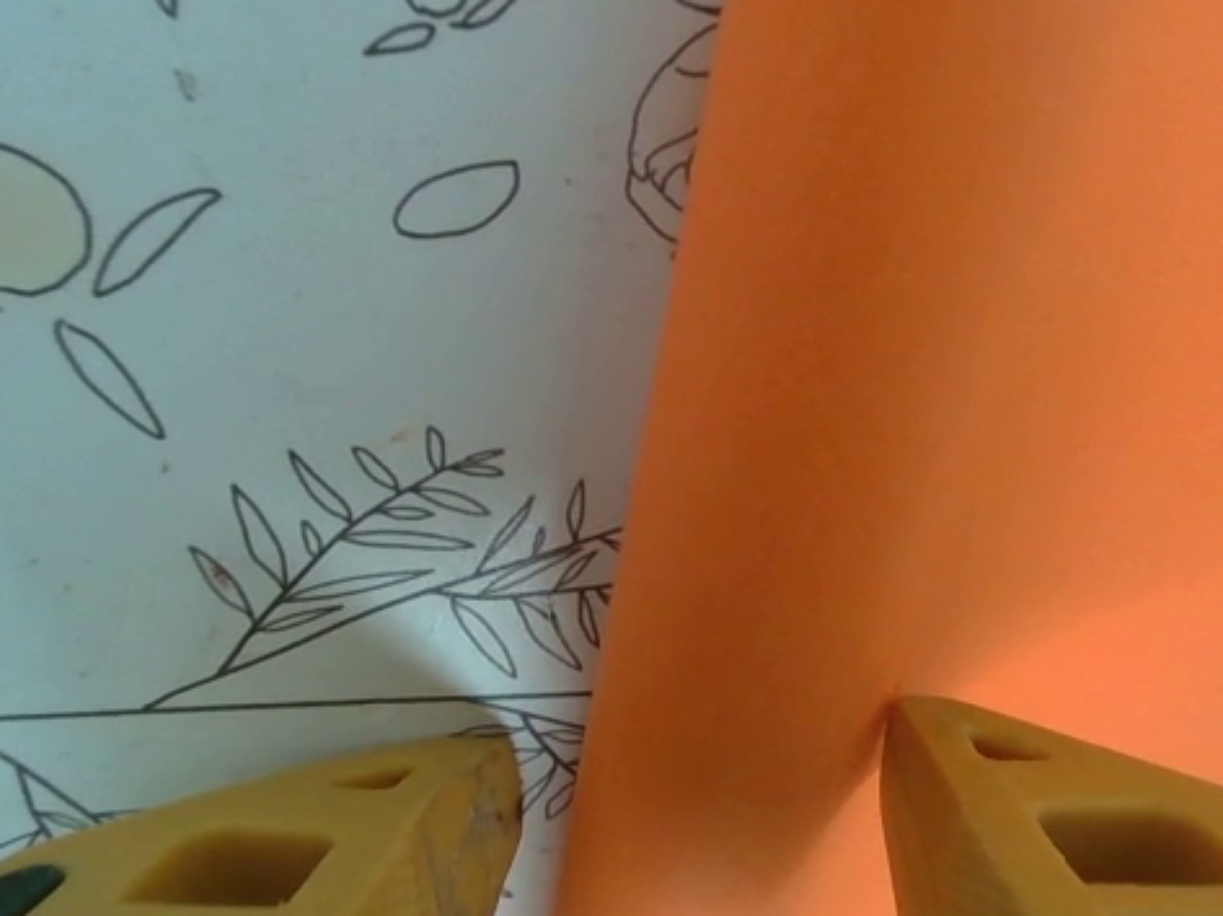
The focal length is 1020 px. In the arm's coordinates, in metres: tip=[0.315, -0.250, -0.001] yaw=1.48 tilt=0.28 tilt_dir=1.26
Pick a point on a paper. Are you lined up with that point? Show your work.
Paper: at (1061, 270)
Spot straight below the gripper: (682, 752)
Gap right in the picture: about 0.030 m
Gap up in the picture: about 0.045 m
Picture right, in the arm's axes = (cos(yaw), sin(yaw)) = (cos(1.48), sin(1.48)) = (0.091, 0.996)
Picture up, in the arm's axes = (-sin(yaw), cos(yaw)) = (-0.996, 0.091)
Move = gap right * picture right + gap up * picture up = 0.030 * (0.091, 0.996) + 0.045 * (-0.996, 0.091) = (-0.042, 0.034) m
Target = tip + move = (0.315, -0.250) + (-0.042, 0.034) = (0.273, -0.216) m
Length of the move = sqrt((-0.042)^2 + 0.034^2) = 0.054 m
Lined up (within 0.02 m)? 0.054 >= 0.02, so no
